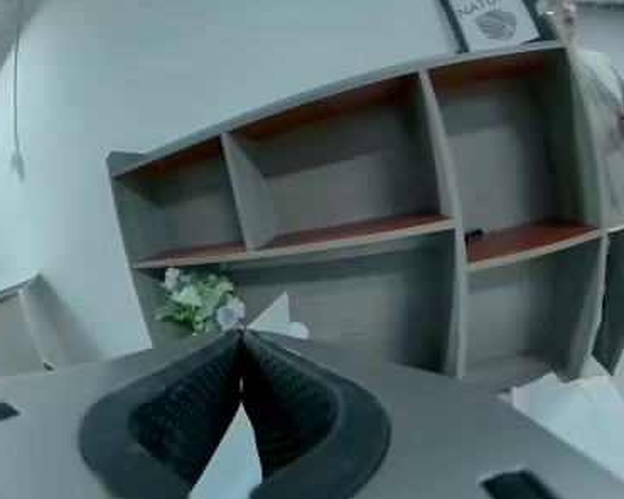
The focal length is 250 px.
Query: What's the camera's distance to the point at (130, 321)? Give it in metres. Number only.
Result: 0.704
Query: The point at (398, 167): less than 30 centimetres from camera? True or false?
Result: false
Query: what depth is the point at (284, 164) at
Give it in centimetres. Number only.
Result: 48.8
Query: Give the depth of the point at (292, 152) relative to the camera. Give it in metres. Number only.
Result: 0.479
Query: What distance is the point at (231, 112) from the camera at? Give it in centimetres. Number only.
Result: 47.2
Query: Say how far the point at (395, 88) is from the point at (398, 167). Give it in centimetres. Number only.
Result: 14.4
